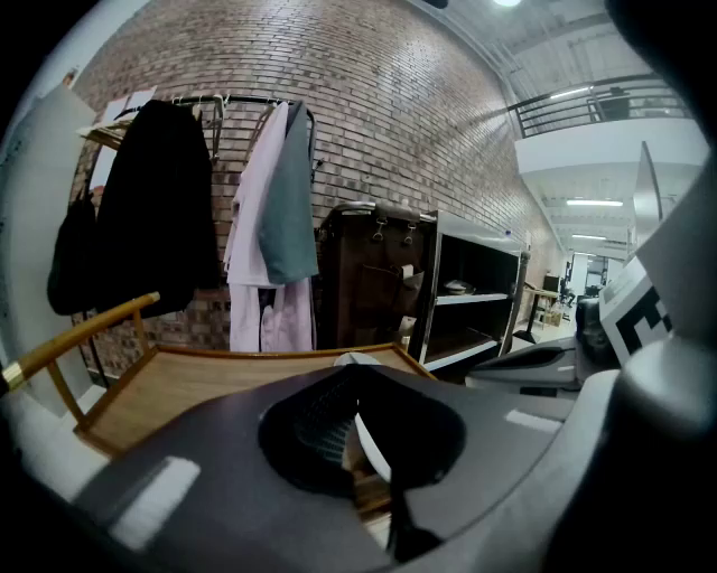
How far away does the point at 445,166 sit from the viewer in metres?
1.084

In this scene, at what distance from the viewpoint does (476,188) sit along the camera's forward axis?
4.189 feet

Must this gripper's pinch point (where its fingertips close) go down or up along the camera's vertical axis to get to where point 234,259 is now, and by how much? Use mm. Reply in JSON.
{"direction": "up", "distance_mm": 104}

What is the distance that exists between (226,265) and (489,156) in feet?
8.078

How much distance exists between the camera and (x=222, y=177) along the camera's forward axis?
1.889ft

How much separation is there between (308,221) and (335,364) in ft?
1.101

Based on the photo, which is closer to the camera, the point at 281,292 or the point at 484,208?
the point at 281,292

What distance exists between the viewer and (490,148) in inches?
51.70

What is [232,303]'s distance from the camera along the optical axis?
1.407ft

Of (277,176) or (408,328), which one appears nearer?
(277,176)

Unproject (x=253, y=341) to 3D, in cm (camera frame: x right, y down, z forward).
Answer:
(-32.7, 18.4, 46.4)

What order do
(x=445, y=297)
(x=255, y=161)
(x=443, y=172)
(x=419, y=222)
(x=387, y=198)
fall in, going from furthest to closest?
(x=443, y=172), (x=387, y=198), (x=445, y=297), (x=419, y=222), (x=255, y=161)

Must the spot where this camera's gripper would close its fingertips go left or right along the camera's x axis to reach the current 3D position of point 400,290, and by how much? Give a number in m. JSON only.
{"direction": "right", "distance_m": 0.115}

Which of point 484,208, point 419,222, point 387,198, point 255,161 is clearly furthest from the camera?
point 484,208

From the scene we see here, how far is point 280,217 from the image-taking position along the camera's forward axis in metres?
0.322

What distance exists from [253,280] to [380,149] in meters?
1.023

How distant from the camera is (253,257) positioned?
323 millimetres

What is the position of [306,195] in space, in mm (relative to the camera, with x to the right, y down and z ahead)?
(-119, -201, 351)

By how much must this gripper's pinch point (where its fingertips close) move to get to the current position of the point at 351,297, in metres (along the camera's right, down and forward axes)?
(-0.030, -0.012, 0.394)

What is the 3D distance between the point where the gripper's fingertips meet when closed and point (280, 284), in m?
0.316

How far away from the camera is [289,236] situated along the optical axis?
338 mm

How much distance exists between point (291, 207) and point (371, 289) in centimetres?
29.5

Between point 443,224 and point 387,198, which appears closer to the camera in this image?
point 443,224

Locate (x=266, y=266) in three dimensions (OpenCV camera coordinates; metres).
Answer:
(-0.200, -0.035, 0.339)

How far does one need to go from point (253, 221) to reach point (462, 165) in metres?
1.671

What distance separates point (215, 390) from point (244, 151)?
36.97 inches

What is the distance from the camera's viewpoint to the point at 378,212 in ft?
1.444
